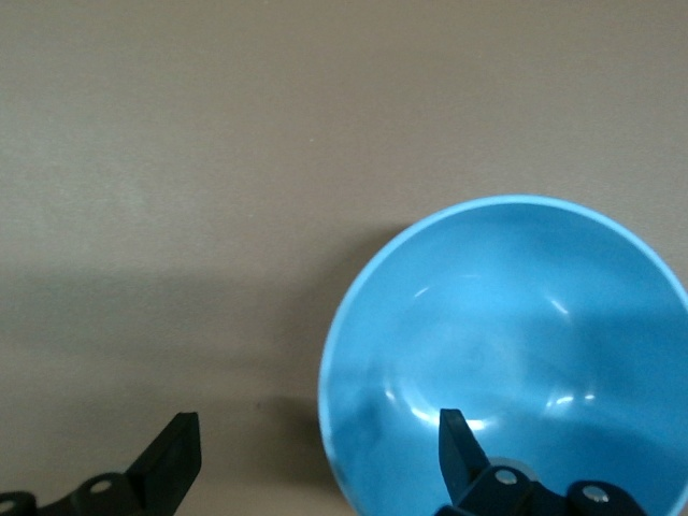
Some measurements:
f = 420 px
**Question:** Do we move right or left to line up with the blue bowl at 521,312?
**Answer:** I'd say right.

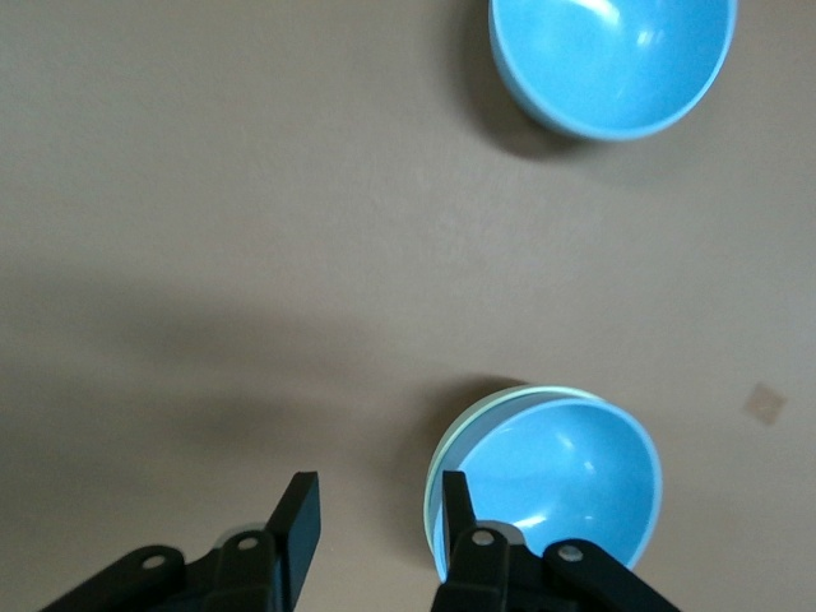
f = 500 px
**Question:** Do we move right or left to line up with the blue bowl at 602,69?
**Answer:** I'd say right.

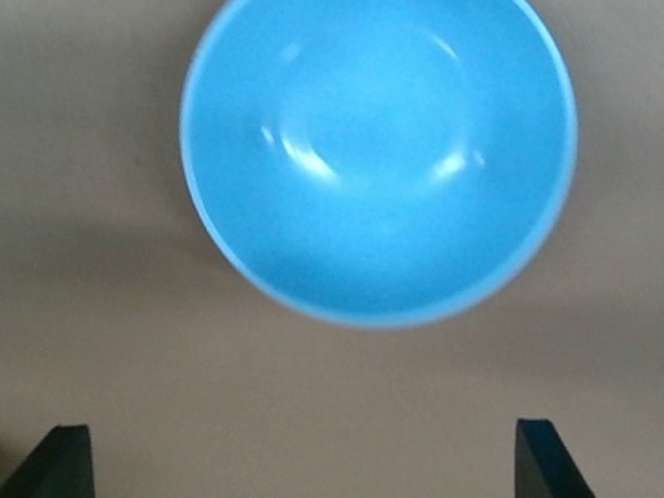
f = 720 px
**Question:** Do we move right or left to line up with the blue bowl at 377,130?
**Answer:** I'd say right.

